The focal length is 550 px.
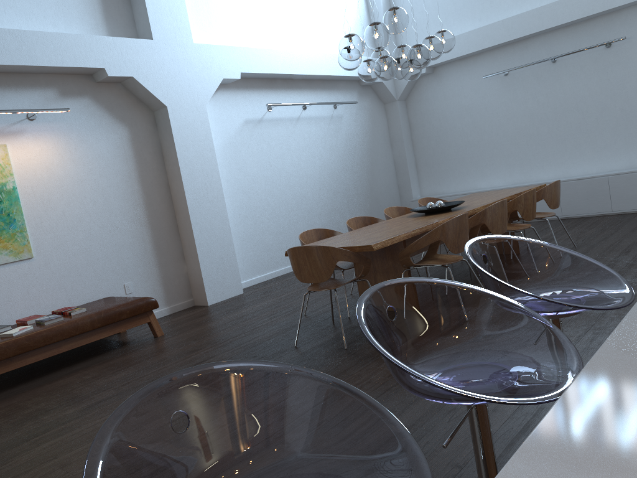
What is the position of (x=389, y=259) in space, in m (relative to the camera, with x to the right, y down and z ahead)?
(0.65, 0.19, 5.05)

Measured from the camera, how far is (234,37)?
8080 mm

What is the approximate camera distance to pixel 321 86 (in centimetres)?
946

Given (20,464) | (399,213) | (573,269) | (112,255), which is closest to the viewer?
(573,269)

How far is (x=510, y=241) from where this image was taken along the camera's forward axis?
2.01m

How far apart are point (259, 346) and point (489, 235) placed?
3159 mm

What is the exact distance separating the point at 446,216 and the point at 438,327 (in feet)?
12.9

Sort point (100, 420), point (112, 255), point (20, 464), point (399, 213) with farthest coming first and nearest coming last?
point (399, 213) → point (112, 255) → point (100, 420) → point (20, 464)

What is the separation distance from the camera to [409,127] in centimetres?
1087

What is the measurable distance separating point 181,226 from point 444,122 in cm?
566

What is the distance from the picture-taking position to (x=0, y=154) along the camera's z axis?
564 cm

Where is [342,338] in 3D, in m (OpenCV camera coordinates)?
(0.20, 0.82, 4.55)

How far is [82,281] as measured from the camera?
6.18 m

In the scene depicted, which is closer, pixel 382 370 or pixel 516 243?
pixel 516 243

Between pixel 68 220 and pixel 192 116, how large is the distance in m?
2.03

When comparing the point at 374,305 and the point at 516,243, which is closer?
the point at 374,305

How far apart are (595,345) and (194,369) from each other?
3.13m

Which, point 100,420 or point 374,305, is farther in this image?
point 100,420

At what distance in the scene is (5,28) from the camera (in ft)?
18.0

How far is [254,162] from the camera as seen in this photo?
8195 mm

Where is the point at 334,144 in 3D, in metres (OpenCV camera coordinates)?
(0.28, -1.64, 9.60)

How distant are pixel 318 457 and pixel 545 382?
1.74 ft

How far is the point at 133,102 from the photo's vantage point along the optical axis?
680 cm
